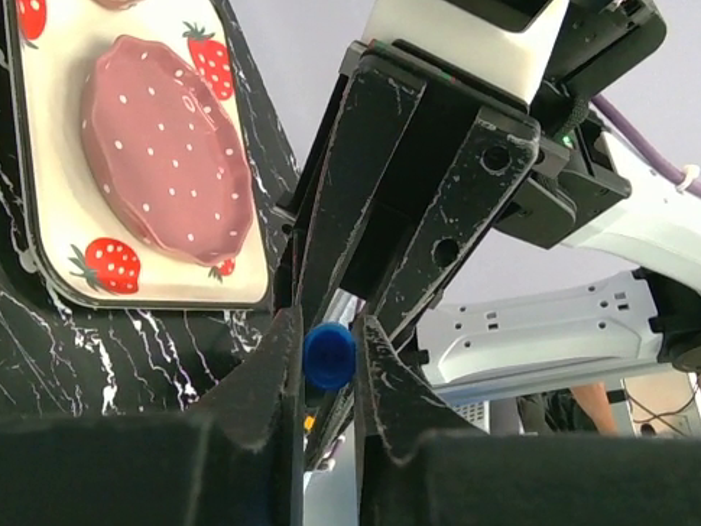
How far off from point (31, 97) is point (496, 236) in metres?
0.576

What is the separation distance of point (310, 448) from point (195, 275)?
0.326 meters

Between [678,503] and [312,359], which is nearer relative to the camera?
[678,503]

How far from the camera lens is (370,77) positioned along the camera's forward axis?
166 millimetres

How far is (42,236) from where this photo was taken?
330 mm

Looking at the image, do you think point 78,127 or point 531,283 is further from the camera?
point 531,283

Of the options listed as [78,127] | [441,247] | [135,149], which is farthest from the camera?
[135,149]

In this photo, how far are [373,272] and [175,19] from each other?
448 mm

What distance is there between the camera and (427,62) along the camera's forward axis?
0.582 feet

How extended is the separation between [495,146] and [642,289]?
35.7cm

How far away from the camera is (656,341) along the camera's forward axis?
445 millimetres

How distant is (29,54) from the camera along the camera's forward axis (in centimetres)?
36.6

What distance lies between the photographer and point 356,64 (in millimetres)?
178

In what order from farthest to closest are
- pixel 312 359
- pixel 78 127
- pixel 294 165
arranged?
pixel 294 165 → pixel 78 127 → pixel 312 359

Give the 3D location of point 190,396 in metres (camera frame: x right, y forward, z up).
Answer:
(-0.126, 0.440, -0.104)

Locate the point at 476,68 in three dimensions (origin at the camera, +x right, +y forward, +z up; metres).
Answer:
(0.039, 0.176, 0.061)

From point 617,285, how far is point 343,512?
369mm

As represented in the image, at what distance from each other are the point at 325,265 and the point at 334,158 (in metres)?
0.034

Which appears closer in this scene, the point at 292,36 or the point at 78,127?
the point at 78,127

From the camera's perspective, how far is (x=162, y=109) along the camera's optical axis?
1.554ft

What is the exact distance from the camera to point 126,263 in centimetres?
40.5

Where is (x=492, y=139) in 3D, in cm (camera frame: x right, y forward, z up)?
(4.2, 16.6, 3.7)

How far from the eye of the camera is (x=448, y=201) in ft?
0.573
